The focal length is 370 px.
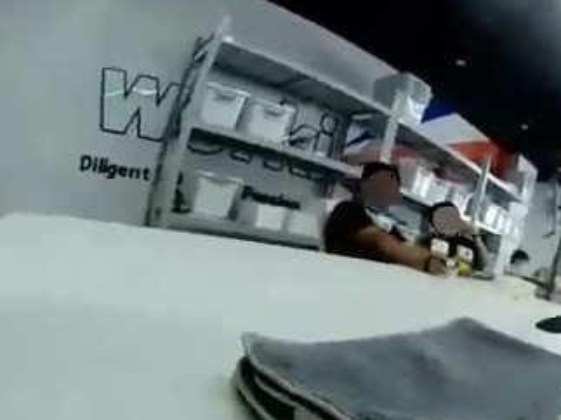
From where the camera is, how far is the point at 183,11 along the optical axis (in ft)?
8.146

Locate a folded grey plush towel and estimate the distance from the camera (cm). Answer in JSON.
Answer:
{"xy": [412, 403], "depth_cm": 19.1}

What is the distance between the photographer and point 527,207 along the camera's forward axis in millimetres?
4735

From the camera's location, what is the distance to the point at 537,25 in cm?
211.7

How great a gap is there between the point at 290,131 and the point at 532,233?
4.300 metres

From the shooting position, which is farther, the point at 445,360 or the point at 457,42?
the point at 457,42

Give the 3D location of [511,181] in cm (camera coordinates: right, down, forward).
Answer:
(334.5, -57.8, 468.6)

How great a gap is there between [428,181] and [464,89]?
1369 mm

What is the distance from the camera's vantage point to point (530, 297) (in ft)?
4.689

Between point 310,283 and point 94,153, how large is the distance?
2.235 m

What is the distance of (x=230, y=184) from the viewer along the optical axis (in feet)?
7.855

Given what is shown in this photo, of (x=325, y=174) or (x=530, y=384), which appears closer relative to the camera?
(x=530, y=384)

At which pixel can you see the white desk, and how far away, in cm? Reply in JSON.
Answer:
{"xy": [39, 342], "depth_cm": 22.2}

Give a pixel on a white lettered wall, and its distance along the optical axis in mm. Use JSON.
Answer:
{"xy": [56, 99], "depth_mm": 2116}

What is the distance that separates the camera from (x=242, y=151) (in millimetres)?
2912

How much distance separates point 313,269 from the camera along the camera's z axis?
838mm

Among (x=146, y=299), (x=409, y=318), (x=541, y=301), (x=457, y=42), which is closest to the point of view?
(x=146, y=299)

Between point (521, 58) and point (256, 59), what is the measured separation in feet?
7.602

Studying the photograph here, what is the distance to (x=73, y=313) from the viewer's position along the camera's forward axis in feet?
0.969

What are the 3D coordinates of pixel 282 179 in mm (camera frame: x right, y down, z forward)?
(11, -258, 3117)
